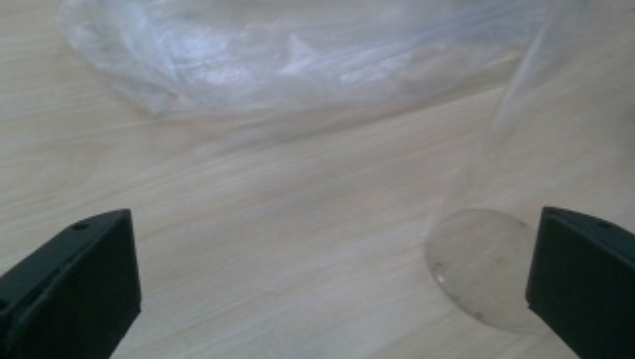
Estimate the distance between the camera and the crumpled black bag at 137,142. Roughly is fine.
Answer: not in view
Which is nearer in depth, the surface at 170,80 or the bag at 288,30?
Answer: the surface at 170,80
